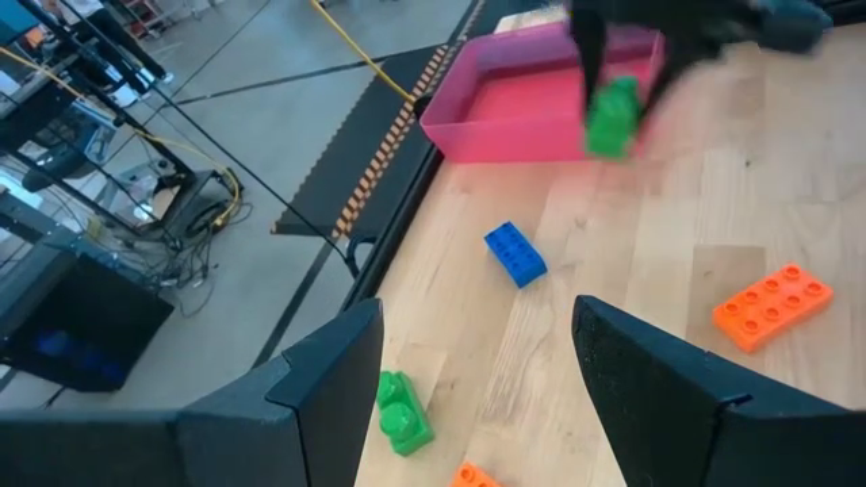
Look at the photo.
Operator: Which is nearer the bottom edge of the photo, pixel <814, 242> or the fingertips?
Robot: The fingertips are closer to the bottom edge than pixel <814, 242>.
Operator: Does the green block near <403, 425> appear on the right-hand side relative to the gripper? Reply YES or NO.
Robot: NO
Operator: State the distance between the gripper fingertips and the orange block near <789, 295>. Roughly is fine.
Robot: The orange block near <789, 295> is 29 centimetres away.
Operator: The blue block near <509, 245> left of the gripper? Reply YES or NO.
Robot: NO
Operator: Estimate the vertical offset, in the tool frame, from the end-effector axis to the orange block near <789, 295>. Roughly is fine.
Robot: In the gripper's frame, the vertical correction needed to align with the orange block near <789, 295> is 7 centimetres down.
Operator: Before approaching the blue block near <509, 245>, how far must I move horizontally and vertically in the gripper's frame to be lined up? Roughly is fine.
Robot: The alignment correction needed for the blue block near <509, 245> in the gripper's own frame is 6 centimetres right and 9 centimetres down.
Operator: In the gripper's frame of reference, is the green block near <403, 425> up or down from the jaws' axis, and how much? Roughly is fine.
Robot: In gripper coordinates, the vertical correction needed to align with the green block near <403, 425> is 19 centimetres down.
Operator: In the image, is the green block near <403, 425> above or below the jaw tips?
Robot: In the image, the green block near <403, 425> is below the jaw tips.
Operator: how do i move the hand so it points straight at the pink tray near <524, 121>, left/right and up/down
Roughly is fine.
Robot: 8 centimetres right and 2 centimetres up should do it.
